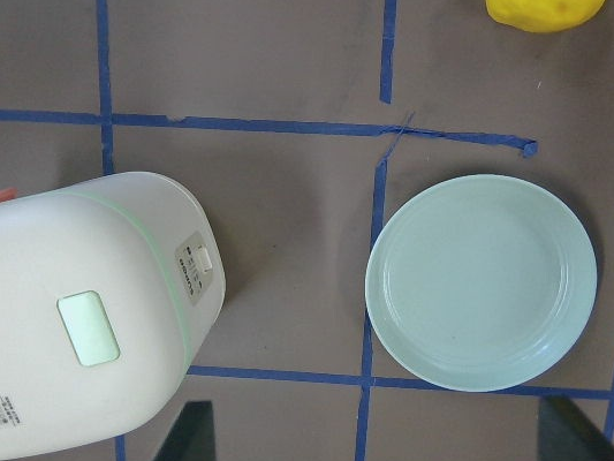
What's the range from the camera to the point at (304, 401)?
52.7 centimeters

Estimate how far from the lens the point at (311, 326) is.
50.7 centimeters

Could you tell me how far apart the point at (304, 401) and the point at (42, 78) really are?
38.2 centimeters

